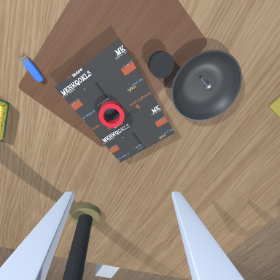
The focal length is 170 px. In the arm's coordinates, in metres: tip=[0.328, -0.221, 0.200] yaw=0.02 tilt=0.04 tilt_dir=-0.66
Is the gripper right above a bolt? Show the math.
Bolt: at (206, 83)
Spot straight below the gripper: (124, 98)
Offset right in the image ≈ 0.161 m
Offset up in the image ≈ 0.026 m
Image right, in the arm's axes = (cos(yaw), sin(yaw)) = (cos(0.02), sin(0.02)) = (1.000, 0.020)
Image up, in the arm's axes = (-sin(yaw), cos(yaw)) = (-0.020, 1.000)
Move = offset right · image right + offset up · image up = 0.161 · (1.000, 0.020) + 0.026 · (-0.020, 1.000) = (0.160, 0.029) m
Target = tip + move = (0.328, -0.221) + (0.160, 0.029) = (0.488, -0.192) m
Length of the move = √(0.160² + 0.029²) = 0.163 m
Lined up (within 0.02 m)? 0.163 ≥ 0.02, so no
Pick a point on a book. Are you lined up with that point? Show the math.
Book: at (122, 89)
Spot straight below the gripper: (124, 98)
Offset right in the image ≈ -0.003 m
Offset up in the image ≈ 0.018 m
Image right, in the arm's axes = (cos(yaw), sin(yaw)) = (cos(0.02), sin(0.02)) = (1.000, 0.020)
Image up, in the arm's axes = (-sin(yaw), cos(yaw)) = (-0.020, 1.000)
Move = offset right · image right + offset up · image up = -0.003 · (1.000, 0.020) + 0.018 · (-0.020, 1.000) = (-0.003, 0.018) m
Target = tip + move = (0.328, -0.221) + (-0.003, 0.018) = (0.325, -0.203) m
Length of the move = √((-0.003)² + 0.018²) = 0.018 m
Lined up (within 0.02 m)? 0.018 < 0.02, so yes
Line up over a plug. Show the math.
Plug: at (31, 68)
Spot straight below the gripper: (124, 98)
Offset right in the image ≈ -0.170 m
Offset up in the image ≈ 0.050 m
Image right, in the arm's axes = (cos(yaw), sin(yaw)) = (cos(0.02), sin(0.02)) = (1.000, 0.020)
Image up, in the arm's axes = (-sin(yaw), cos(yaw)) = (-0.020, 1.000)
Move = offset right · image right + offset up · image up = -0.170 · (1.000, 0.020) + 0.050 · (-0.020, 1.000) = (-0.171, 0.047) m
Target = tip + move = (0.328, -0.221) + (-0.171, 0.047) = (0.157, -0.174) m
Length of the move = √((-0.171)² + 0.047²) = 0.177 m
Already lined up (within 0.02 m)? 0.177 ≥ 0.02, so no
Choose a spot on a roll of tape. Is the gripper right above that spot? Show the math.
Roll of tape: at (109, 121)
Spot straight below the gripper: (124, 98)
Offset right in the image ≈ -0.032 m
Offset up in the image ≈ -0.043 m
Image right, in the arm's axes = (cos(yaw), sin(yaw)) = (cos(0.02), sin(0.02)) = (1.000, 0.020)
Image up, in the arm's axes = (-sin(yaw), cos(yaw)) = (-0.020, 1.000)
Move = offset right · image right + offset up · image up = -0.032 · (1.000, 0.020) + (-0.043) · (-0.020, 1.000) = (-0.031, -0.044) m
Target = tip + move = (0.328, -0.221) + (-0.031, -0.044) = (0.297, -0.265) m
Length of the move = √((-0.031)² + (-0.044)²) = 0.054 m
Lined up (within 0.02 m)? 0.054 ≥ 0.02, so no
